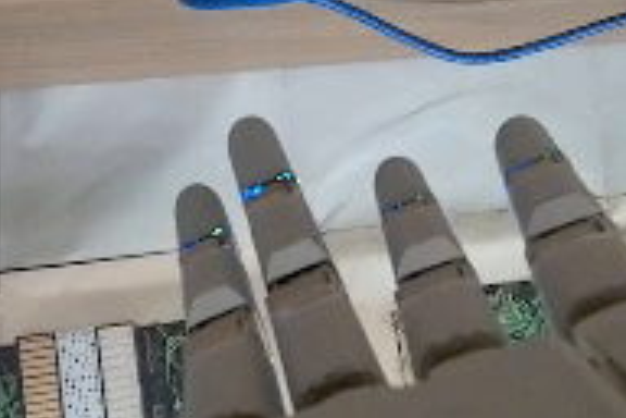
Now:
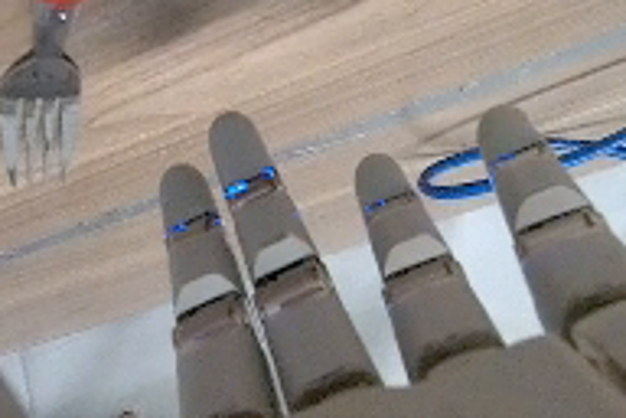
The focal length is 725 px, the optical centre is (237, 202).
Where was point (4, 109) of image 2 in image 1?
out of view
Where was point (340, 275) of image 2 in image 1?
[112, 105]
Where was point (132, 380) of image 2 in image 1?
out of view
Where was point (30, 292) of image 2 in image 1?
out of view
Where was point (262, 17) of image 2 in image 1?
out of view
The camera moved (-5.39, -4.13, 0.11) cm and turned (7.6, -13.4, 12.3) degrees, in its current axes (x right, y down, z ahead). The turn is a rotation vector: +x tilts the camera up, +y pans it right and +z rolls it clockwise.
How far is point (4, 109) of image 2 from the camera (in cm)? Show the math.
In image 1: out of view, so can't triangulate
Depth ≈ 23.3 cm
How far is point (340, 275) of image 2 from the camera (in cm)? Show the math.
In image 1: (112, 105)
Lens distortion: small, but non-square pixels can throw off triangulation
Depth ≈ 61.3 cm
